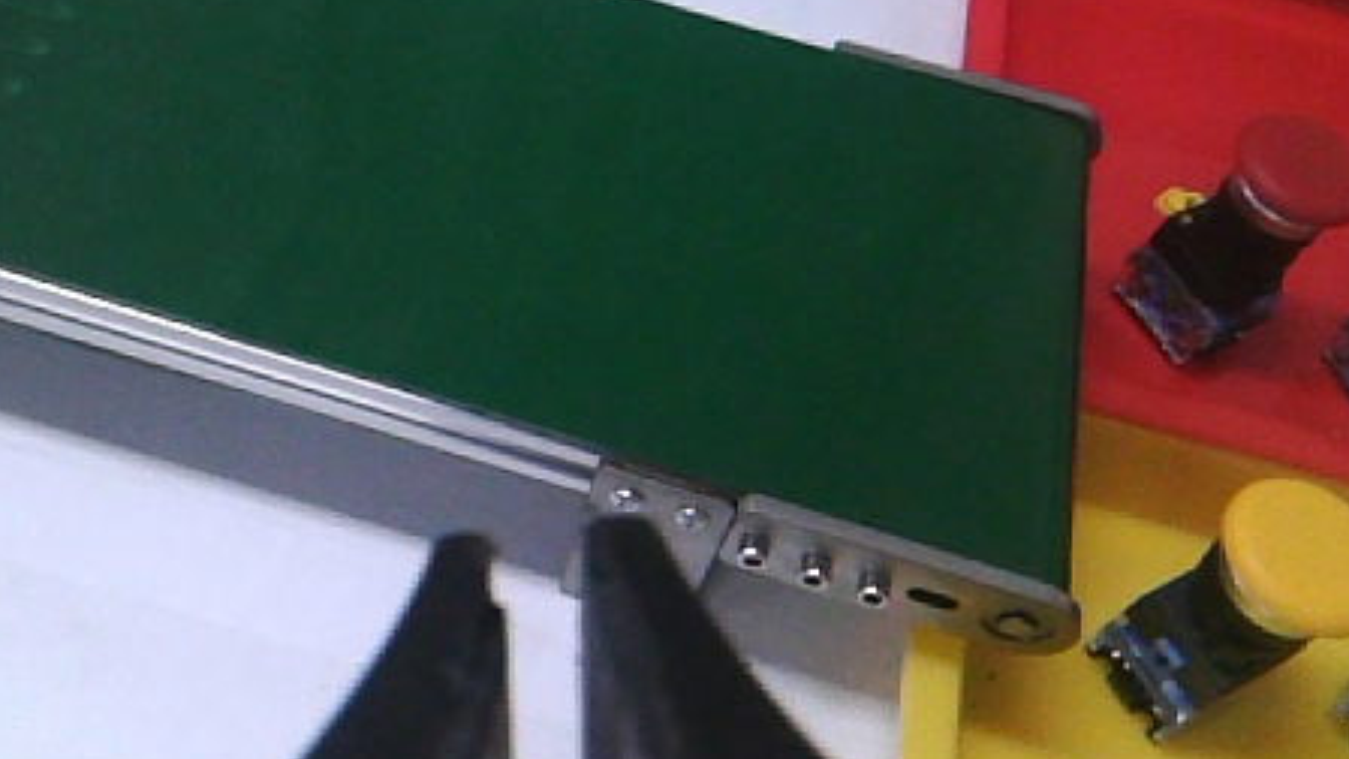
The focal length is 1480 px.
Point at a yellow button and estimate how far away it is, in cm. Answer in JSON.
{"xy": [1308, 564], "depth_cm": 33.8}
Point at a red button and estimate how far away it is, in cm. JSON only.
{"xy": [1302, 167], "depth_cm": 40.8}
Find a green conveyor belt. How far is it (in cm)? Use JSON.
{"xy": [718, 254], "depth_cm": 37.9}
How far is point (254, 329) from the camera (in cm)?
34.9
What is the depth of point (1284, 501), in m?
0.35
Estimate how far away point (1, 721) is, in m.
0.36
